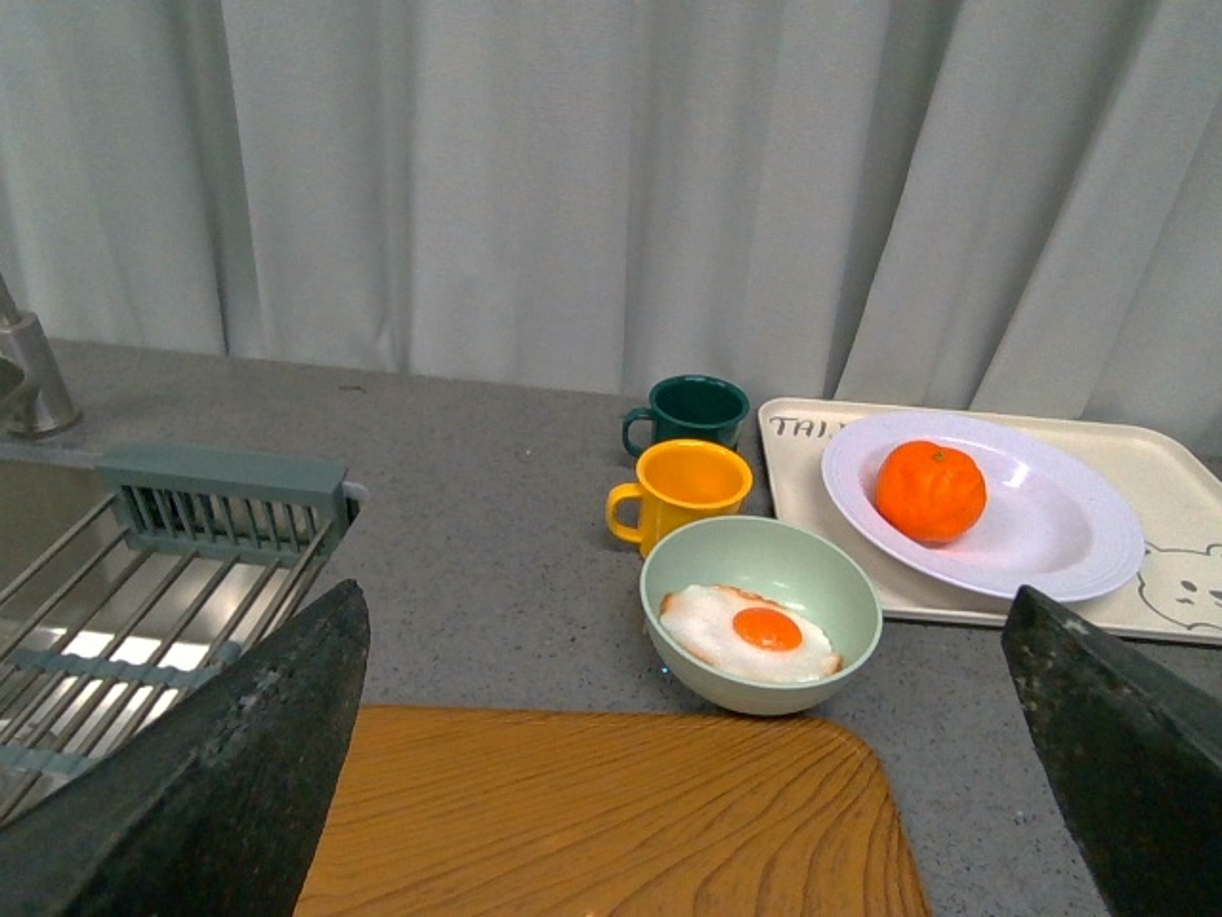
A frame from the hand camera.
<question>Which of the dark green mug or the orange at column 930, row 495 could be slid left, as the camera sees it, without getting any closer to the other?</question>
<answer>The dark green mug</answer>
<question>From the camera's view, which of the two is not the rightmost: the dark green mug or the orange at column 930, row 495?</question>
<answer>The dark green mug</answer>
